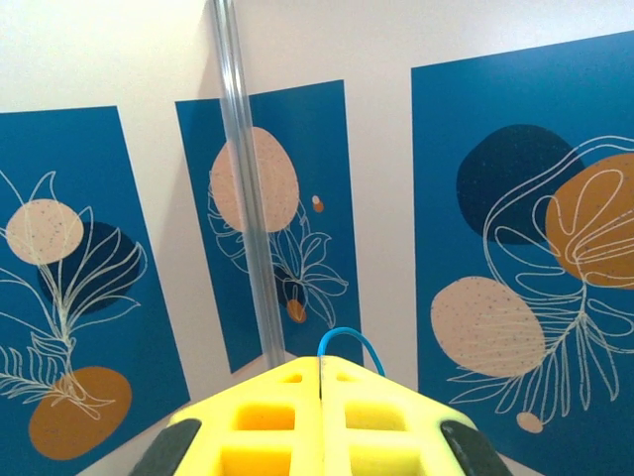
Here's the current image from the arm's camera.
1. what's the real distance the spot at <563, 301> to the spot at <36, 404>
approx. 0.810 meters
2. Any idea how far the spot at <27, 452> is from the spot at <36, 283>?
approx. 0.280 meters
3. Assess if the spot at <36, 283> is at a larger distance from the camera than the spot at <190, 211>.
nope
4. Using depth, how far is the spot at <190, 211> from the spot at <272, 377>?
approx. 0.750 meters
